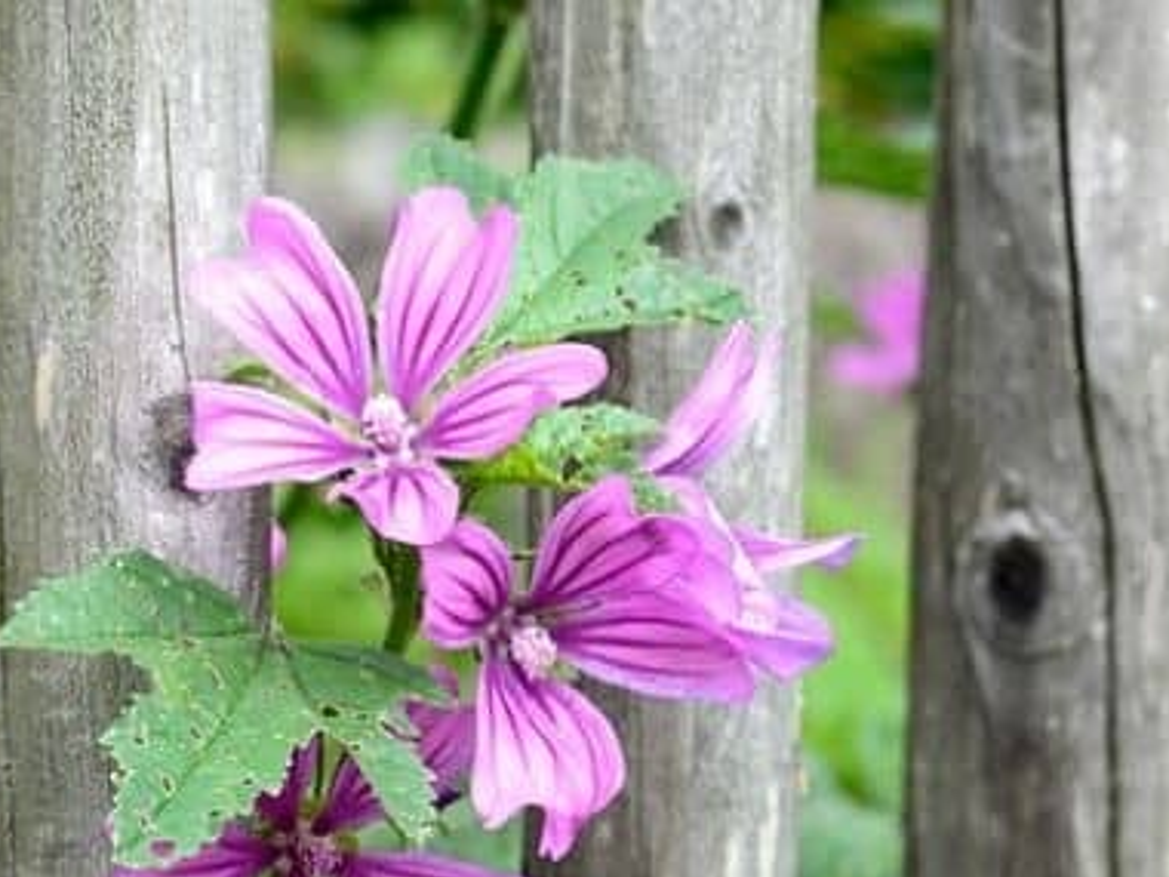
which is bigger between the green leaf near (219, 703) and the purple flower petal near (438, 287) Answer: The green leaf
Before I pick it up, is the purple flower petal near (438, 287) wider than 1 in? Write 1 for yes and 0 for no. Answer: 0
